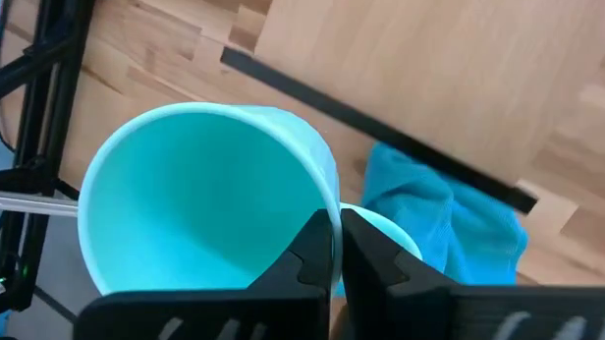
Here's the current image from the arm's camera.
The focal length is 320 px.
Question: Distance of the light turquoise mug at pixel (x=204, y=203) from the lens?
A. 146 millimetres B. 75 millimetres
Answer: A. 146 millimetres

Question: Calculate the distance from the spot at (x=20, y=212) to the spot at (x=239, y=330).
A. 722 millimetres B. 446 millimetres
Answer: A. 722 millimetres

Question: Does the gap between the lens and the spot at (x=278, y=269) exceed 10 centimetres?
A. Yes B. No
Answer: B. No

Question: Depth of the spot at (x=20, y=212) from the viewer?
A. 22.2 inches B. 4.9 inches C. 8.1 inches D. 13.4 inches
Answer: A. 22.2 inches

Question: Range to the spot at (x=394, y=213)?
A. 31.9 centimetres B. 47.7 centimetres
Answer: A. 31.9 centimetres

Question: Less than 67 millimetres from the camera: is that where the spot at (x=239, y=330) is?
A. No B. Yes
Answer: B. Yes

